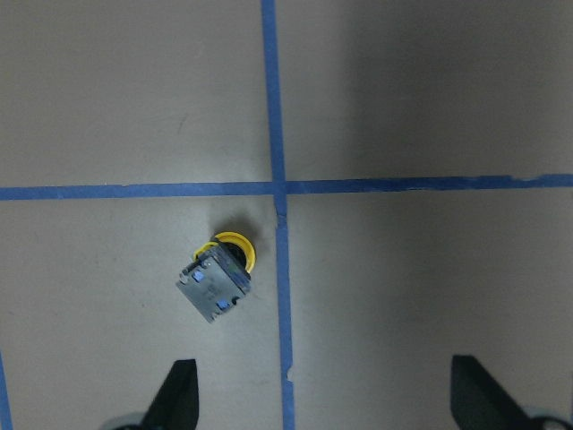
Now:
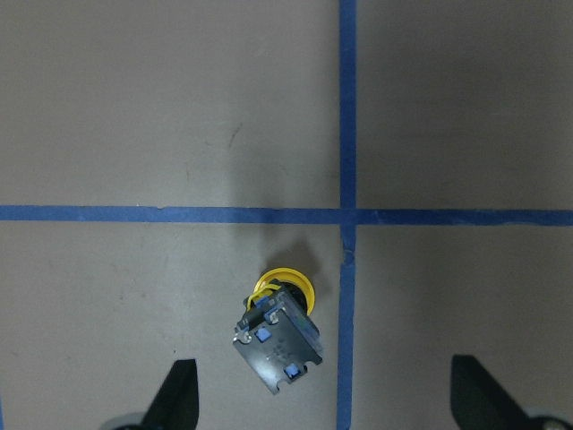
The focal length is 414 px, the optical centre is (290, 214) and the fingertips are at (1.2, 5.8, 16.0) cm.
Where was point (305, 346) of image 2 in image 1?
[232, 284]
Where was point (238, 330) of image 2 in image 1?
[182, 275]
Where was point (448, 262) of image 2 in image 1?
[364, 222]
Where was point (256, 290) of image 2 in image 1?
[201, 248]
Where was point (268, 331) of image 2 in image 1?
[202, 273]
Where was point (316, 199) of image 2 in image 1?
[252, 174]
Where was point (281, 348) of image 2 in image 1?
[213, 287]
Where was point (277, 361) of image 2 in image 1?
[210, 297]
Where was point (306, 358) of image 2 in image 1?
[233, 294]
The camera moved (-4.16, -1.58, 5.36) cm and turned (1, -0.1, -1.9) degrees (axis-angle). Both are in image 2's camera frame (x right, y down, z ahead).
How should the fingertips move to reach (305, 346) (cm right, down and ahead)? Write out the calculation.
Match in image 1: (232, 284)
Lens distortion: small
Corrected for the turn = (232, 284) rotated by (-1, 0.1, 1.9) degrees = (230, 289)
Shift in x = 230 - 305 = -75 px
Pixels from centre = 230 - 290 = -60 px
Depth = (focal length · move right - pixels from centre · move ahead) / shift = (414 · (-4.16) - (-60) · 5.36) / (-75) = (-1722.24 - (-321.6)) / (-75) = -1400.64 / (-75) = 18.7 cm
Right of the camera = (x - centre x) · depth / focal length = (305 - 290) · 18.7 / 414 = 0.7 cm
Down from the camera = (y - centre y) · depth / focal length = (346 - 214) · 18.7 / 414 = 6.0 cm
Offset = (right, down, depth) - fingertips = (0.7, 6.0, 18.7) - (1.2, 5.8, 16.0) = (-0.5, 0.2, 2.7) cm
Between the fingers? no
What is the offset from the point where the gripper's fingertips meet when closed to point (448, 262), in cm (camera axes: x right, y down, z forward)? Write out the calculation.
Match in image 1: (364, 222)
Lens distortion: small
Corrected for the turn = (364, 222) rotated by (-1, 0.1, 1.9) degrees = (364, 232)
Shift in x = 364 - 448 = -84 px
Pixels from centre = 364 - 290 = 74 px
Depth = (focal length · move right - pixels from centre · move ahead) / shift = (414 · (-4.16) - 74 · 5.36) / (-84) = (-1722.24 - 396.64) / (-84) = -2118.88 / (-84) = 25.2 cm
Right of the camera = (x - centre x) · depth / focal length = (448 - 290) · 25.2 / 414 = 9.6 cm
Down from the camera = (y - centre y) · depth / focal length = (262 - 214) · 25.2 / 414 = 2.9 cm
Offset = (right, down, depth) - fingertips = (9.6, 2.9, 25.2) - (1.2, 5.8, 16.0) = (8.4, -2.9, 9.2) cm
Between the fingers? no
